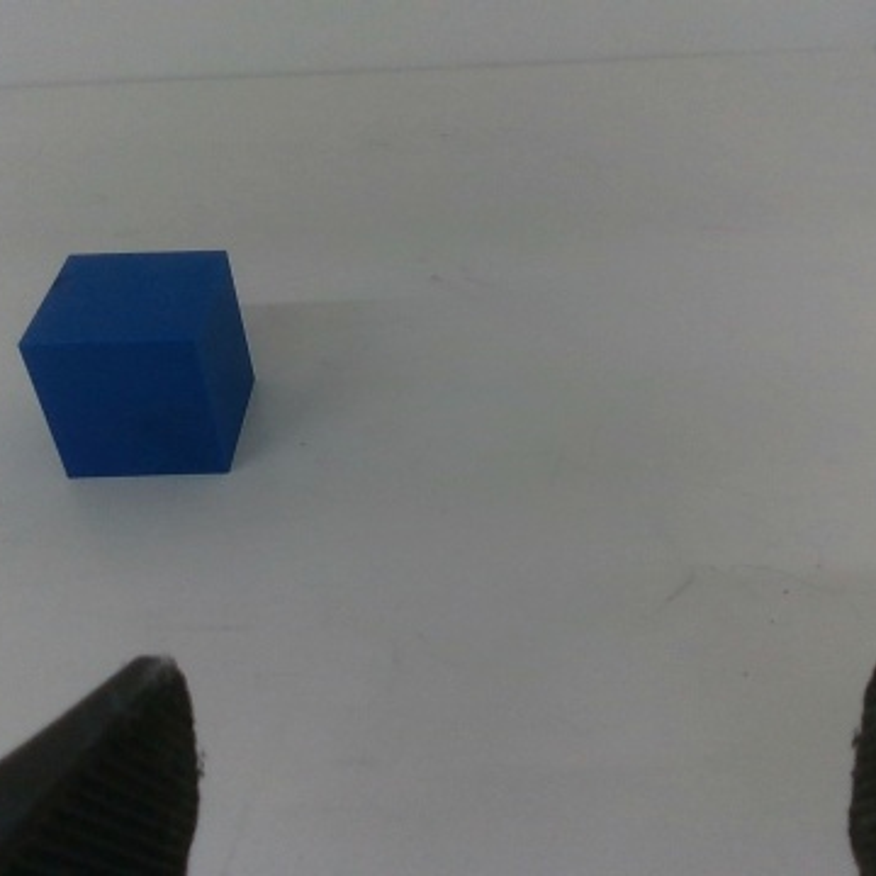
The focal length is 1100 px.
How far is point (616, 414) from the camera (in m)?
0.36
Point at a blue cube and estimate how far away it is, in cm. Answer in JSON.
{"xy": [132, 341], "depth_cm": 31.4}
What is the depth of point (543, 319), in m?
0.41
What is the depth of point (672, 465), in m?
0.34
